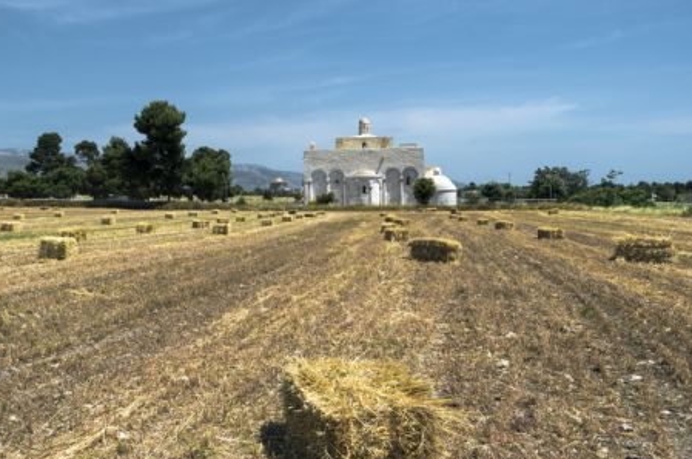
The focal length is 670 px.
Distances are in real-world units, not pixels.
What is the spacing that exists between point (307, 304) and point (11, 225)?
96.5ft

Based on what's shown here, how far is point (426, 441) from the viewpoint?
5790mm

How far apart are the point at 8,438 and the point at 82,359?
2.90 meters

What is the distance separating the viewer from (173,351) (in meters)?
9.60

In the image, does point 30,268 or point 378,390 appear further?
point 30,268

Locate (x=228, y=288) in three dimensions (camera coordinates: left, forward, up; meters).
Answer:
(2.78, 15.70, -1.41)

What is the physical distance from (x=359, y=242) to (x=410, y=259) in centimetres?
771

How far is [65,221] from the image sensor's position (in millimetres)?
47466

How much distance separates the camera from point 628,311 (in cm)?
1288

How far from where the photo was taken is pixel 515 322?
11.9 m

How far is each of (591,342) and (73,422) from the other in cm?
752

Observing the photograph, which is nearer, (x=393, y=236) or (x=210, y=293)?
(x=210, y=293)

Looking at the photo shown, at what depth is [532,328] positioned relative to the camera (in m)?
11.4

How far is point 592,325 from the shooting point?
1172cm

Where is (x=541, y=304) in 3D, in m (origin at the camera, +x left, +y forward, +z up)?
(-3.94, 13.69, -1.51)

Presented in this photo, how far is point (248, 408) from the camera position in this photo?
23.7 ft

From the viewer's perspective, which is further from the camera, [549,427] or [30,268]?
[30,268]

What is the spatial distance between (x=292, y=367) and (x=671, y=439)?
146 inches

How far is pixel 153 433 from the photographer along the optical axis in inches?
255

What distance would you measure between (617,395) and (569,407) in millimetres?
817

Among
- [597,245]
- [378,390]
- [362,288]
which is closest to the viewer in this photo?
[378,390]

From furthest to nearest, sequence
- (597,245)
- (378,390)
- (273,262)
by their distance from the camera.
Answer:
(597,245) > (273,262) > (378,390)

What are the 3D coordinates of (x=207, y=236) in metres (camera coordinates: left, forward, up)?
(7.12, 33.83, -0.36)
